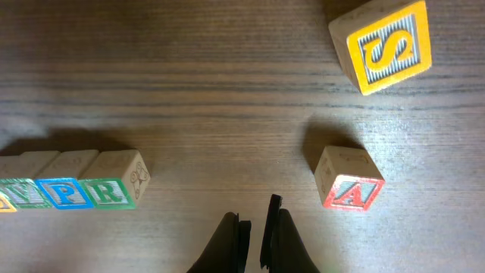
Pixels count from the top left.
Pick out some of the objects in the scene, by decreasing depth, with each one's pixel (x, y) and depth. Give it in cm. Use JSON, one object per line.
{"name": "wooden alphabet block", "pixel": [17, 174], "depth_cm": 16.5}
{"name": "wooden alphabet block", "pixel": [58, 182], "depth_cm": 15.8}
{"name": "wooden alphabet block", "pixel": [119, 180], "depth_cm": 15.6}
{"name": "wooden alphabet block", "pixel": [346, 178], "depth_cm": 14.6}
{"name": "wooden alphabet block", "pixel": [379, 44], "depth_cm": 10.3}

